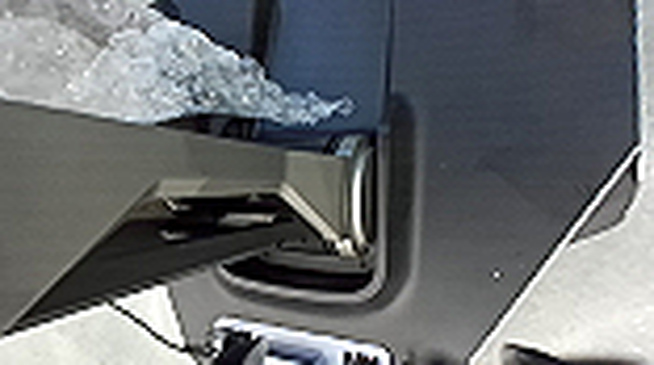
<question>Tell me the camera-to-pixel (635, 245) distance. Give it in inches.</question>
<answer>22.1 inches</answer>
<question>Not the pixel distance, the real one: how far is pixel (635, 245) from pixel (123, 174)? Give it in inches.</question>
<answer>26.9 inches</answer>
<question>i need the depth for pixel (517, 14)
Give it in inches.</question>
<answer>14.2 inches</answer>
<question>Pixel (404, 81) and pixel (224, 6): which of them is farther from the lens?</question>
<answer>pixel (224, 6)</answer>
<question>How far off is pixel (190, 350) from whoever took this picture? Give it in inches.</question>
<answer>19.6 inches</answer>
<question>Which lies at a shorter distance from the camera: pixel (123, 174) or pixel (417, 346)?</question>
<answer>pixel (123, 174)</answer>
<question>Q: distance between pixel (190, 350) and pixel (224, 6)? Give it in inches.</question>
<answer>17.8 inches</answer>
